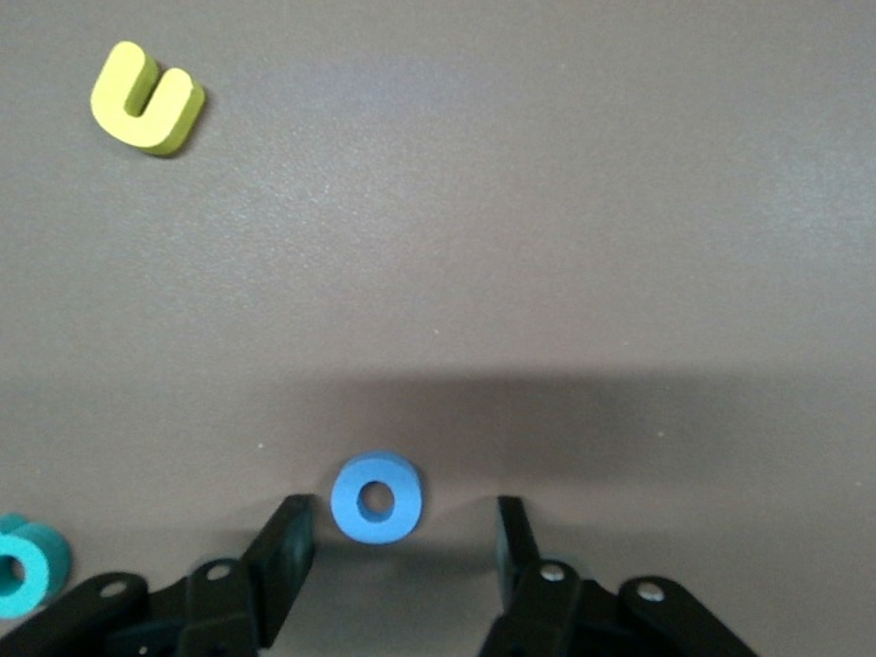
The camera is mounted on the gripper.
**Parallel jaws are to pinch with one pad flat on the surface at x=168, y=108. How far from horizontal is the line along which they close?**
89°

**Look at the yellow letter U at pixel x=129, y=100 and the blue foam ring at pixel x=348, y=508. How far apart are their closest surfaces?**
3.8 inches

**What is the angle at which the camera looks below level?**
88°

